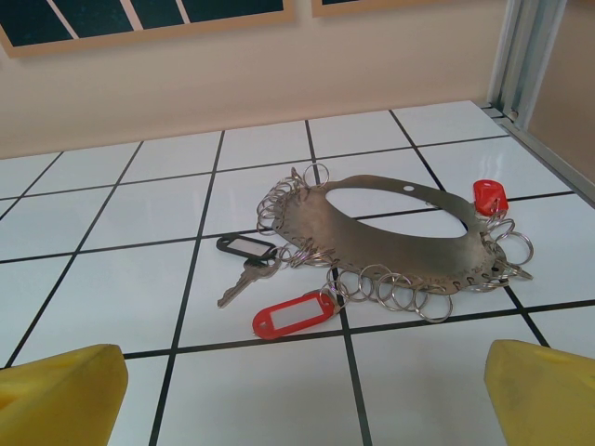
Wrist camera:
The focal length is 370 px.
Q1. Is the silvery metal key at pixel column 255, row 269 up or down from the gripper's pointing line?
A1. down

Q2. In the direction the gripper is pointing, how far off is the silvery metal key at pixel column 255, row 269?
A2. ~146 mm

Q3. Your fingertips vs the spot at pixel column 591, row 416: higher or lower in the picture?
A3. higher

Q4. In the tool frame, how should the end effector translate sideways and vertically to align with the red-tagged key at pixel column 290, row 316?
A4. 6 mm to the left / 74 mm down

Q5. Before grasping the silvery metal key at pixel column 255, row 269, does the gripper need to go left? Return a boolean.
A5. true

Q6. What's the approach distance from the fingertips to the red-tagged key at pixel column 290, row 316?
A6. ~105 mm

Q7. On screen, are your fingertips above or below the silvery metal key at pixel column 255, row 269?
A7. below

